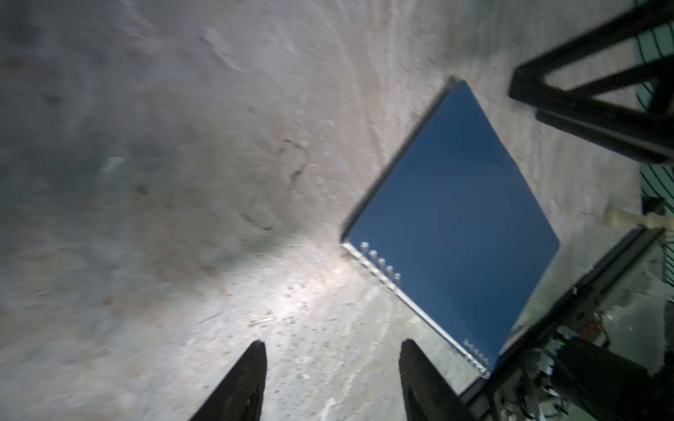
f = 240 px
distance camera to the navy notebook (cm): 21
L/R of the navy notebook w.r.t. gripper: right
